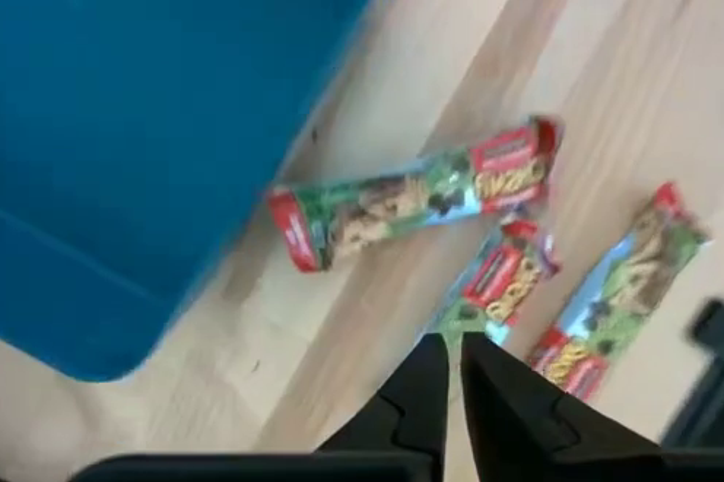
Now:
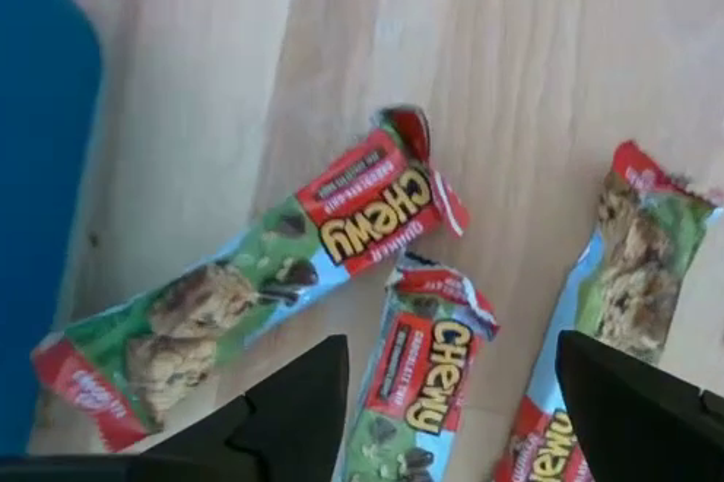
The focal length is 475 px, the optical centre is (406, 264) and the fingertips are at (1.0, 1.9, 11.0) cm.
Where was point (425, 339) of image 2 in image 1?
[513, 264]
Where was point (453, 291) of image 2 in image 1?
[536, 241]
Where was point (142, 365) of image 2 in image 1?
[342, 223]
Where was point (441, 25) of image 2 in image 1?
[577, 73]
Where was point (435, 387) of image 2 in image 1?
[510, 295]
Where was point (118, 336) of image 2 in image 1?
[334, 201]
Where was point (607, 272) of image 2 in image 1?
[632, 258]
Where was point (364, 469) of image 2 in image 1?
[450, 331]
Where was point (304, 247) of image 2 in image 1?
[464, 182]
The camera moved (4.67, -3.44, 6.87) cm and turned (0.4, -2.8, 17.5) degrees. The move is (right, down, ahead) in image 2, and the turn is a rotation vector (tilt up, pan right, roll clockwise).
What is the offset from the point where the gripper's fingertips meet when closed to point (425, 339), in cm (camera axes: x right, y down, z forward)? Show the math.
Match in image 1: (513, 264)
Lens distortion: small
Corrected for the turn = (513, 264) rotated by (-0.4, 2.8, -17.5) degrees = (533, 231)
Parallax in x = 533 − 425 = 108 px
Pixels from centre = 533 − 406 = 127 px
Depth = (focal length × move right − pixels from centre × move ahead) / parallax = (475 × 4.67 − 127 × 6.87) / 108 = (2218.25 − 872.49) / 108 = 1345.76 / 108 = 12.5 cm
Right of the camera = (x − centre x) × depth / focal length = (425 − 406) × 12.5 / 475 = 0.5 cm
Down from the camera = (y − centre y) × depth / focal length = (339 − 264) × 12.5 / 475 = 2.0 cm
From the fingertips = (right, down, depth) − fingertips = (0.5, 2.0, 12.5) − (1.0, 1.9, 11.0) = (-0.5, 0.1, 1.5) cm
Would the fingertips close on that exact spot? maybe
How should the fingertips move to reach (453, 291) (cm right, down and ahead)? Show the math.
Match in image 1: (536, 241)
Lens distortion: small
Corrected for the turn = (536, 241) rotated by (-0.4, 2.8, -17.5) degrees = (548, 202)
Parallax in x = 548 − 453 = 95 px
Pixels from centre = 548 − 406 = 142 px
Depth = (focal length × move right − pixels from centre × move ahead) / parallax = (475 × 4.67 − 142 × 6.87) / 95 = (2218.25 − 975.54) / 95 = 1242.71 / 95 = 13.1 cm
Right of the camera = (x − centre x) × depth / focal length = (453 − 406) × 13.1 / 475 = 1.3 cm
Down from the camera = (y − centre y) × depth / focal length = (291 − 264) × 13.1 / 475 = 0.7 cm
From the fingertips = (right, down, depth) − fingertips = (1.3, 0.7, 13.1) − (1.0, 1.9, 11.0) = (0.3, -1.2, 2.1) cm
Would the fingertips close on that exact spot? no
